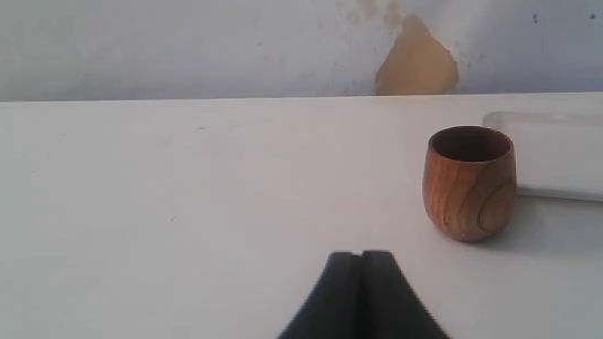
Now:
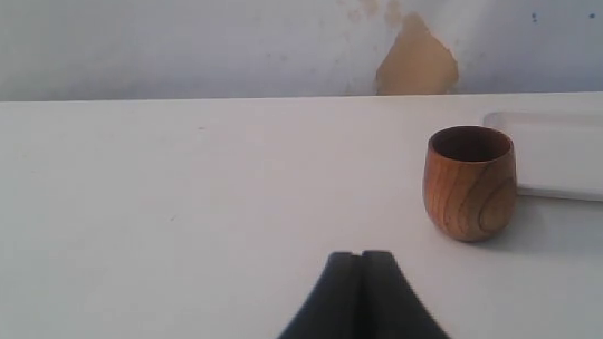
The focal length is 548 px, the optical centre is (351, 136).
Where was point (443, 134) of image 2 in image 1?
[443, 134]
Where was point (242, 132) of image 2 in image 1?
[242, 133]
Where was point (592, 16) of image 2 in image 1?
[592, 16]
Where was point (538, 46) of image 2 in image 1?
[538, 47]
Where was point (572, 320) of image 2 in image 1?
[572, 320]
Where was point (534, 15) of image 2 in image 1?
[533, 15]
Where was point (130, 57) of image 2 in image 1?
[129, 58]
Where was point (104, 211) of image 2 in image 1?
[103, 212]
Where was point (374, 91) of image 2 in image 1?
[374, 92]
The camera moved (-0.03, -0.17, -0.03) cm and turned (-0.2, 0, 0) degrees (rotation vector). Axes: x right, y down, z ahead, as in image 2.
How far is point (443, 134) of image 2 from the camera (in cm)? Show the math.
In image 1: (443, 134)
Lens distortion: small
With the camera's turn undone = (443, 134) rotated by (0.2, 0, 0) degrees = (443, 132)
Parallax in y = 132 − 134 = -2 px, too small to triangulate
Depth ≈ 45.3 cm
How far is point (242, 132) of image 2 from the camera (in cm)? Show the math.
In image 1: (242, 133)
Lens distortion: small
With the camera's turn undone = (242, 133) rotated by (0.2, 0, 0) degrees = (242, 131)
Parallax in y = 131 − 132 = -1 px, too small to triangulate
Depth ≈ 66.1 cm
